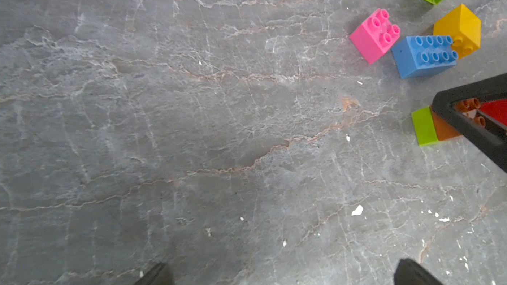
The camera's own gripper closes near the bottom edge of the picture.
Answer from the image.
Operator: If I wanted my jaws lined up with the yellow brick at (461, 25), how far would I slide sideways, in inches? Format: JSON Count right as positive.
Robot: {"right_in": 7.3}
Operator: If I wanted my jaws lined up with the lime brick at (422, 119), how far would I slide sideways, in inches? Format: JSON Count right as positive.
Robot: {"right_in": 5.2}
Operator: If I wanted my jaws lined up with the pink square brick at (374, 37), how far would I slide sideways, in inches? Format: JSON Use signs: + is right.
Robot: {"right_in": 3.2}
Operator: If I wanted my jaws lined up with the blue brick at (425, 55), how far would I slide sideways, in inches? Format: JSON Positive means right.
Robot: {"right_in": 5.3}
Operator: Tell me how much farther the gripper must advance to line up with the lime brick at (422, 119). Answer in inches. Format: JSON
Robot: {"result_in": 5.9}
